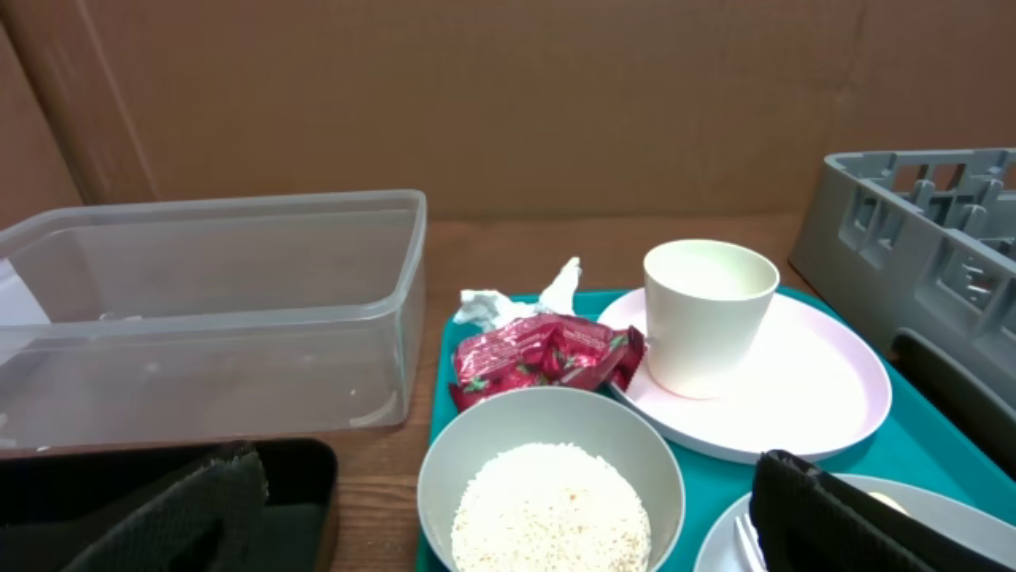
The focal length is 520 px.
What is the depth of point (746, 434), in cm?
30.6
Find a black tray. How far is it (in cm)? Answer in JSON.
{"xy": [57, 486], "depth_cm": 26.7}
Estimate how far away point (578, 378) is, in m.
0.288
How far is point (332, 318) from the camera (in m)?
0.270
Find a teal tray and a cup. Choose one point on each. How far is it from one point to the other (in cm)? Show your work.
Teal tray: at (918, 452), depth ≈ 29.5 cm
Cup: at (710, 278), depth ≈ 33.6 cm
Difference in the image plane ≈ 14.6 cm
Depth difference = 33.6 - 29.5 = 4.1 cm
Distance = sqrt(difference in the image plane^2 + depth difference^2) = sqrt(14.6^2 + 4.1^2) = 15.2 cm
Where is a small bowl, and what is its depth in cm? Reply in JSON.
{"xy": [551, 415], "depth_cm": 28.5}
